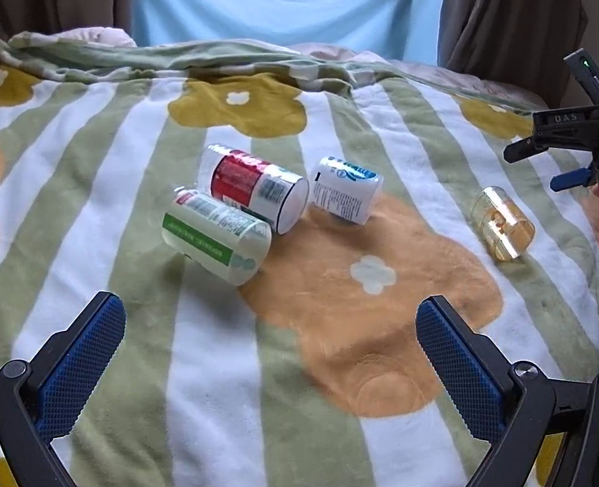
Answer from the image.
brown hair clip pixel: can't see any brown hair clip
farthest of the surface at 243,63 and the bed @ 216,417: the surface at 243,63
